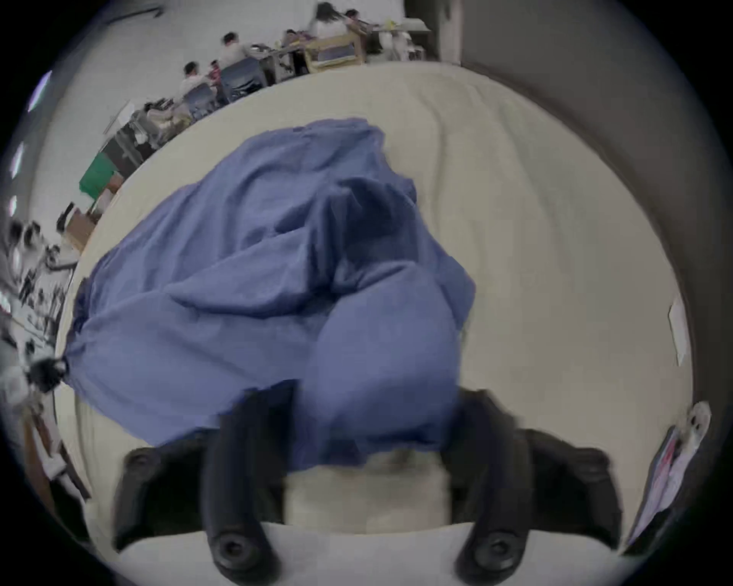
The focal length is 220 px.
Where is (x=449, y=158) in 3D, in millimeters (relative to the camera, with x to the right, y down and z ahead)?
(91, -148, 198)

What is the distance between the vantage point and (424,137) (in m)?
0.216

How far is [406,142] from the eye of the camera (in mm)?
207

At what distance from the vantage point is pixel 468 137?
0.729 ft

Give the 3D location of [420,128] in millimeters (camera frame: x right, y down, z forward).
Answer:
(71, -218, 227)

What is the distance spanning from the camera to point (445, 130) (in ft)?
0.749

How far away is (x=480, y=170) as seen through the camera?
189 mm

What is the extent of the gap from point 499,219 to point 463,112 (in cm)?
27.2

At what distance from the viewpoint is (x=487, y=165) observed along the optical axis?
19.4 centimetres

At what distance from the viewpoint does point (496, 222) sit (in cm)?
16.1

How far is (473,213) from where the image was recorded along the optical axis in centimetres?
16.6

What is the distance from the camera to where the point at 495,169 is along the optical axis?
0.191 metres

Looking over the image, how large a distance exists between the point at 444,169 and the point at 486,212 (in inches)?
2.51

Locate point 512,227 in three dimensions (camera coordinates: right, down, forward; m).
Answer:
(0.130, -0.059, 0.159)

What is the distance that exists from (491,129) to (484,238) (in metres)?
0.244
